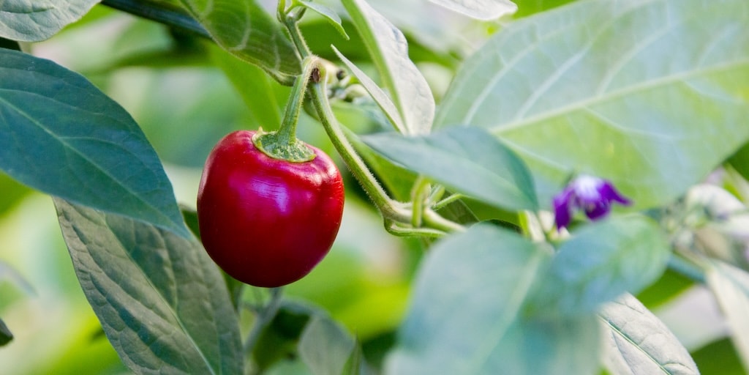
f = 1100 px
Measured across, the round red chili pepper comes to 2.8 cm.
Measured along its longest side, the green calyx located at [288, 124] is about 2.1 cm.
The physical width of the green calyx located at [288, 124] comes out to 1.1 cm.
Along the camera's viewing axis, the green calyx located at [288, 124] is 21.2 cm out.
